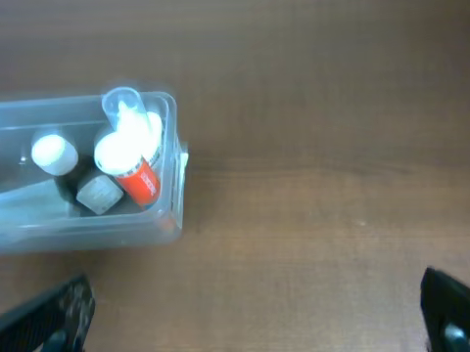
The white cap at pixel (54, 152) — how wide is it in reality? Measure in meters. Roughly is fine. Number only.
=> 0.04
